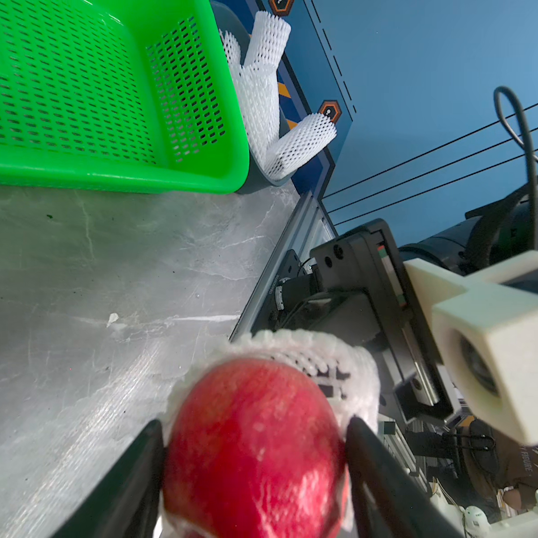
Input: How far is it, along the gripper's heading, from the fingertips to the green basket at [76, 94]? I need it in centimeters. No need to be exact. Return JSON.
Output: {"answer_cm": 26}
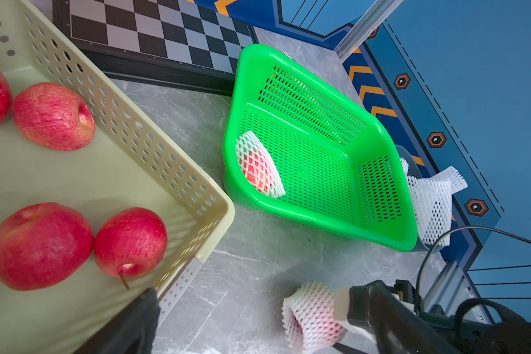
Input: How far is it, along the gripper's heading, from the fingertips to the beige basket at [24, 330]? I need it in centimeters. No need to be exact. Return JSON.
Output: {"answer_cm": 4}
